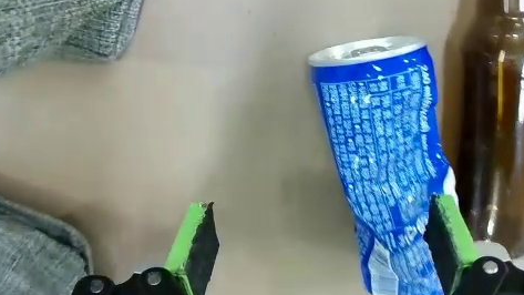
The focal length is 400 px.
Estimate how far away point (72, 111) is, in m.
0.18
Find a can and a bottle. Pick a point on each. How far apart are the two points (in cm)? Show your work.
Can: pixel (384, 169), depth ~ 15.6 cm
Bottle: pixel (501, 63), depth ~ 16.3 cm
Difference in the image plane ~ 6.9 cm
Depth difference = 16.3 - 15.6 = 0.7 cm
Straight-line distance = sqrt(difference in the image plane**2 + depth difference**2) = sqrt(6.9**2 + 0.7**2) = 6.9 cm
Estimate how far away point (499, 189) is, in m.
0.17
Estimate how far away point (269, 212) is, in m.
0.20
